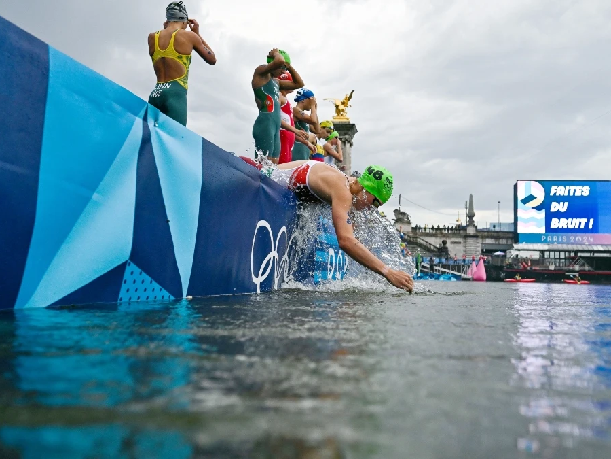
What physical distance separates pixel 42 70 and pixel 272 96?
11.7 feet

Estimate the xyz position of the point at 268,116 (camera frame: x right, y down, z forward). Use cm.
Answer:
(-40, -122, 562)

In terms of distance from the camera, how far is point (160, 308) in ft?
7.75

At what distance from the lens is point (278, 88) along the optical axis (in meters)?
5.83

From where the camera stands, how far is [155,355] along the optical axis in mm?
1118

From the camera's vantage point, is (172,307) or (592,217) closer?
(172,307)

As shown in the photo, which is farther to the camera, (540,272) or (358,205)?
(540,272)

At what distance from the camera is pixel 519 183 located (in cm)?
3104

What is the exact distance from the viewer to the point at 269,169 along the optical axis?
494cm

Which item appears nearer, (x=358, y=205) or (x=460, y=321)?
(x=460, y=321)

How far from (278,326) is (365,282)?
173 inches

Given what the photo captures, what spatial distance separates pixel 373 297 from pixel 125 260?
166 cm

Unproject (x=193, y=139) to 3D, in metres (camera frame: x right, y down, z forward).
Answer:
(-0.71, -0.57, 3.29)

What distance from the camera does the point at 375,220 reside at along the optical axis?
17.5 feet

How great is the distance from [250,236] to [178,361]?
2.99 meters

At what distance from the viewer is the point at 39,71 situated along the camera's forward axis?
7.18 feet

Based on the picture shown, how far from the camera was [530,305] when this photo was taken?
3.28 meters

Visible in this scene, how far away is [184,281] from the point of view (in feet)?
10.5

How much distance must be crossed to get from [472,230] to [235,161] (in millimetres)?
48776

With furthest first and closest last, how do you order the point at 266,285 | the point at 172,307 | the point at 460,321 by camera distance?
the point at 266,285, the point at 172,307, the point at 460,321

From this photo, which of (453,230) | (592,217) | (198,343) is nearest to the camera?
(198,343)

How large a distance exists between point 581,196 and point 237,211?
31.9 meters

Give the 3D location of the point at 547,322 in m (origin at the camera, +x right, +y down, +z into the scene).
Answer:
(0.98, 0.38, 2.09)
